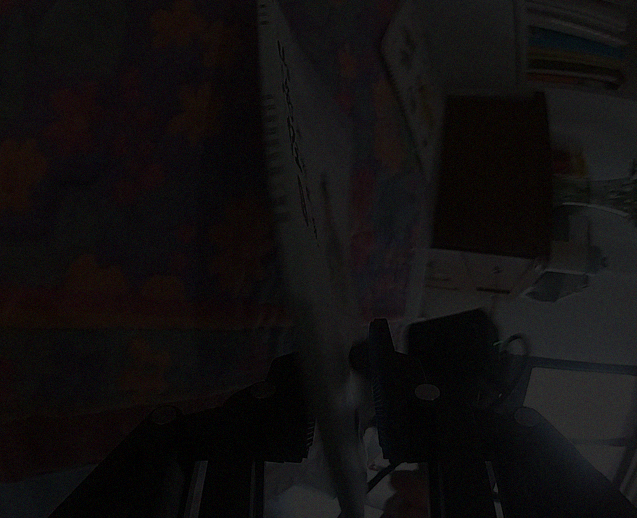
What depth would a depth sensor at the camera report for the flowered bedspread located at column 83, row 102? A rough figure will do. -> 8 cm
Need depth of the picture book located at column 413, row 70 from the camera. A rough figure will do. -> 36 cm
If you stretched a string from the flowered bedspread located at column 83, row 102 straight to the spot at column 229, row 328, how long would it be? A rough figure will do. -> 12 cm
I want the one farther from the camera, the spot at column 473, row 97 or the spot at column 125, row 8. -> The spot at column 473, row 97
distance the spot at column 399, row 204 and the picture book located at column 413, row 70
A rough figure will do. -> 18 cm
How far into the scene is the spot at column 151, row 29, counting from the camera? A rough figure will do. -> 9 cm
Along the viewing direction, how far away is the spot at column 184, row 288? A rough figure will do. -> 13 cm
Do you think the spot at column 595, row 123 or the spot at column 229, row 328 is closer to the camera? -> The spot at column 229, row 328
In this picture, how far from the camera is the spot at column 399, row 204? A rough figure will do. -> 37 cm
